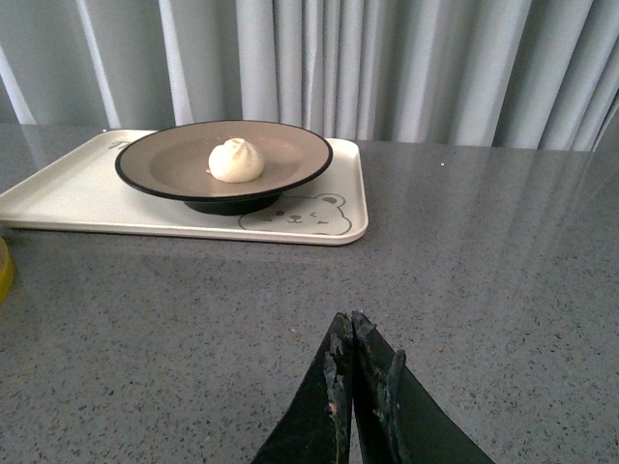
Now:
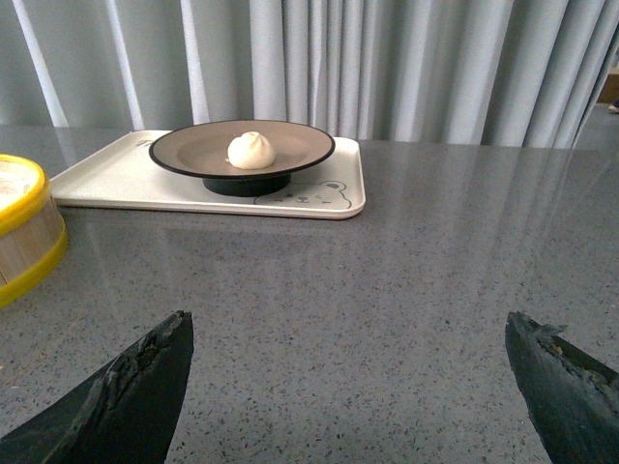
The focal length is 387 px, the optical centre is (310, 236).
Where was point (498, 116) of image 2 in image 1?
[512, 114]
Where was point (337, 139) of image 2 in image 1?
[334, 143]
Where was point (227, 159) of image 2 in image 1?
[208, 170]
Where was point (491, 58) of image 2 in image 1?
[508, 50]
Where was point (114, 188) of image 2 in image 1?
[78, 205]
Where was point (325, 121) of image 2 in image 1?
[321, 119]
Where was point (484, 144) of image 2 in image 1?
[496, 145]
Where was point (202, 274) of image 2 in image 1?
[172, 324]
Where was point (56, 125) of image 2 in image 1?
[22, 122]
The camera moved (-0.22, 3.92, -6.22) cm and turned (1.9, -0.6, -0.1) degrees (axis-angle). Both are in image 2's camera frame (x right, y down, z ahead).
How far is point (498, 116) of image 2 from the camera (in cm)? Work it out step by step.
In image 1: (512, 114)
Lens distortion: small
Corrected for the turn = (512, 114) rotated by (-1.9, 0.6, 0.1) degrees = (515, 128)
Shift in x = 515 - 498 = 17 px
Pixels from centre = 515 - 310 = 205 px
Depth = (focal length * move right - pixels from centre * move ahead) / shift = (387 * (-0.22) - 205 * (-6.22)) / 17 = (-85.14 - (-1275.1)) / 17 = 1189.96 / 17 = 70.0 cm
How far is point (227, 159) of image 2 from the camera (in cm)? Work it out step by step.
In image 1: (208, 170)
Lens distortion: small
Corrected for the turn = (208, 170) rotated by (-1.9, 0.6, 0.1) degrees = (213, 183)
Shift in y = 183 - 159 = 24 px
Pixels from centre = 183 - 236 = -53 px
Depth = (focal length * move down - pixels from centre * move ahead) / shift = (387 * 3.92 - (-53) * (-6.22)) / 24 = (1517.04 - 329.66) / 24 = 1187.38 / 24 = 49.5 cm
